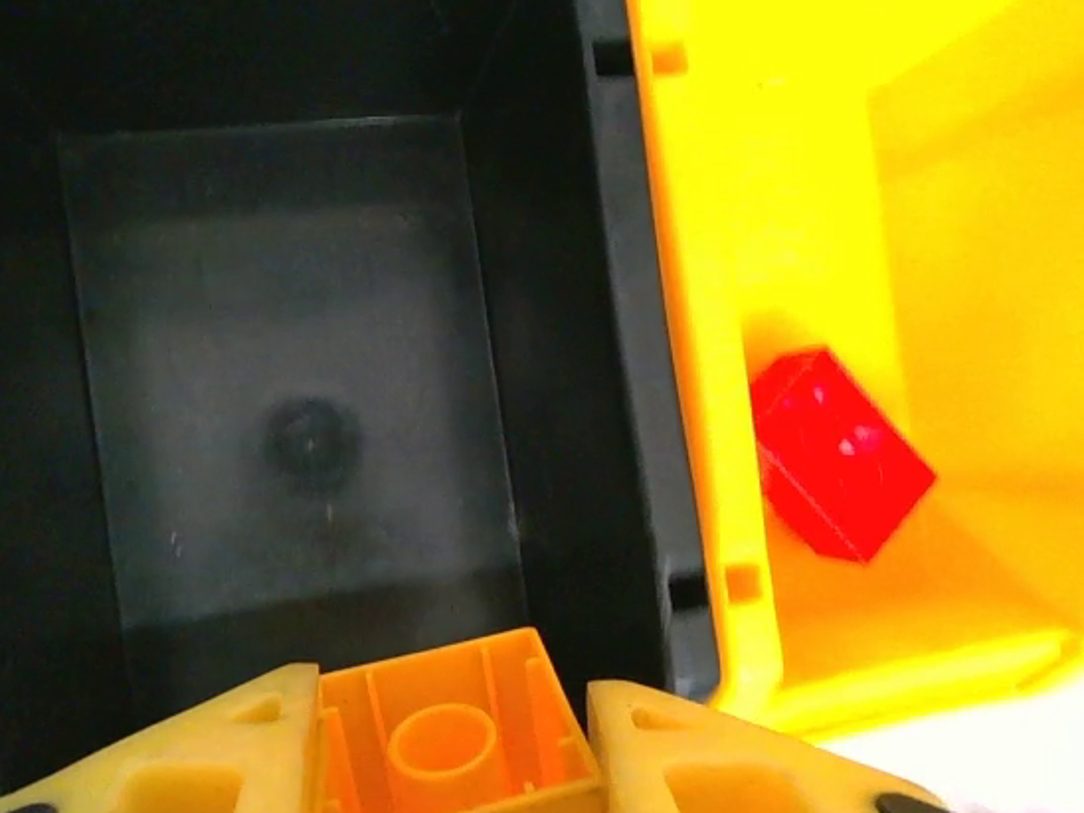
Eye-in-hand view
> In comparison with the yellow-orange brick located at <451, 748>, is the red brick located at <837, 453> positioned left or right in the photo?
Options: left | right
right
> Moving the yellow-orange brick located at <451, 748> toward the glossy yellow-orange bin located at <689, 254>: is that a move to the left or to the right in this view?
Options: right | left
right
> Is the red brick located at <837, 453> down or up from the glossy yellow-orange bin located at <689, 254> as it appears in the image?
Options: down | up
down
> The yellow-orange brick located at <451, 748> is fixed in place. Closer to the camera or farther from it: which way does the red brick located at <837, 453> have to go to reach it?
Options: farther | closer
closer
> With respect to the image's vertical axis, is the red brick located at <837, 453> displaced down or up from the yellow-orange brick located at <451, 748>?
Options: up | down
up
> Does the red brick located at <837, 453> lie farther from the camera than the glossy yellow-orange bin located at <689, 254>, or closer to it?
Options: farther | closer
farther
> Is the red brick located at <837, 453> wider than what fits between fingers that open to 2 centimetres?
Options: Yes | No
Yes
